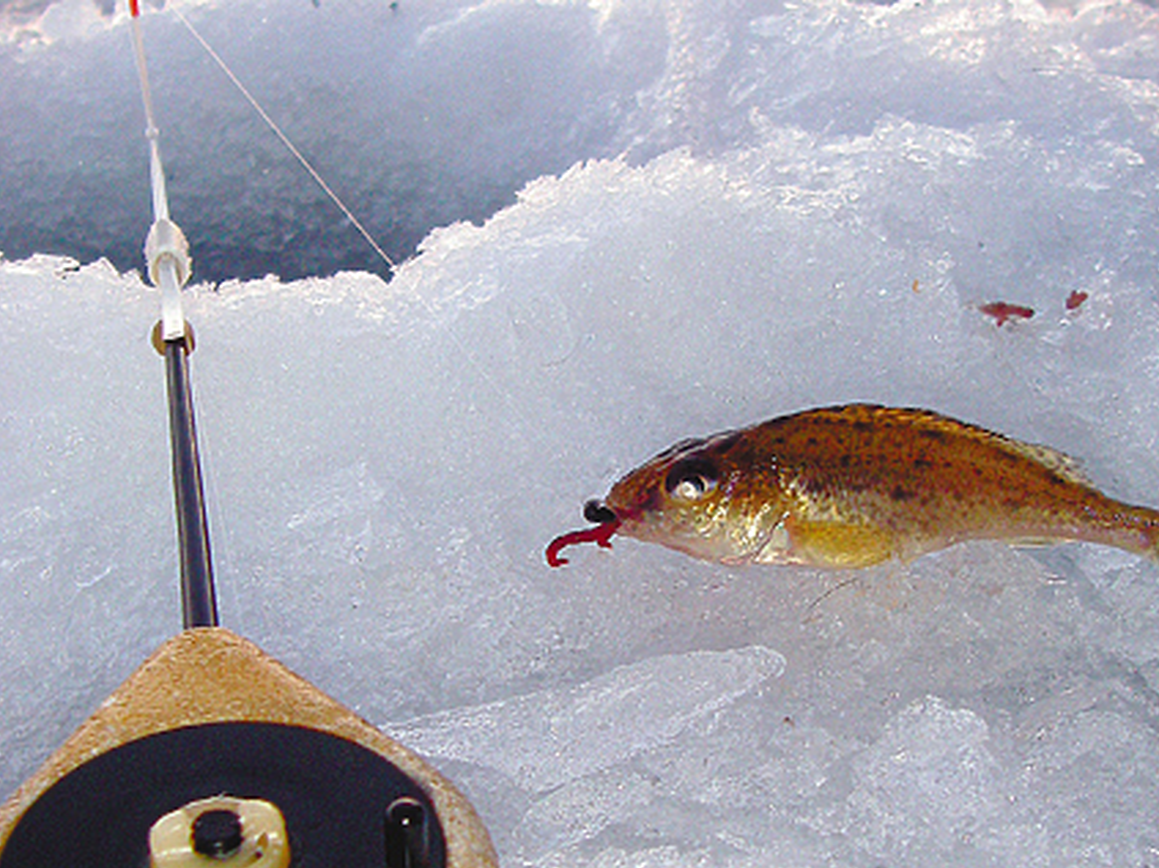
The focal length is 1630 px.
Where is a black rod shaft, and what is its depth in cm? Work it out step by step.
Position in the image: (190, 496)
Endpoints: (173, 340), (201, 625)
Size in the image = sqrt((201 - 173)^2 + (625 - 340)^2) = 286 px
Real size: about 4.2 cm
Distance from the camera = focal length * real size / size in the image = 1630 * 4.2 / 286 = 23.9 cm
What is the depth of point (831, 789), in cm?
24.2
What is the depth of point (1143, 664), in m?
0.263
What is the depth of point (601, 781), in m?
0.244
